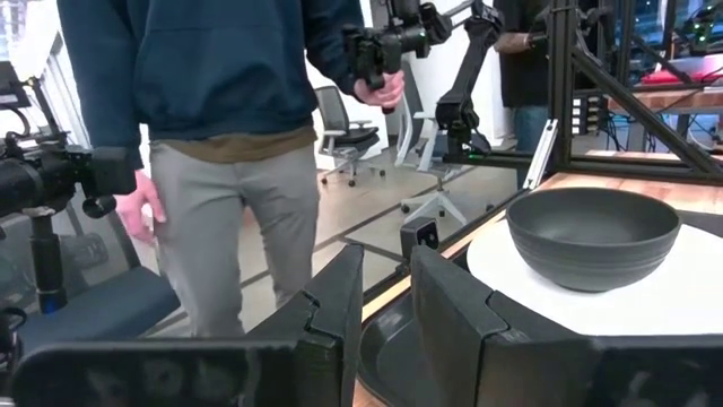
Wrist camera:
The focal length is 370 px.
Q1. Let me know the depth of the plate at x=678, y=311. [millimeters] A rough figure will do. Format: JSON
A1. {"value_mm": 332}

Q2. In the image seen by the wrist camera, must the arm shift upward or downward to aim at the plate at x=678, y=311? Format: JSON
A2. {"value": "down"}

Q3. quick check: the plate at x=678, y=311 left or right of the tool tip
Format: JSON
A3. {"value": "right"}

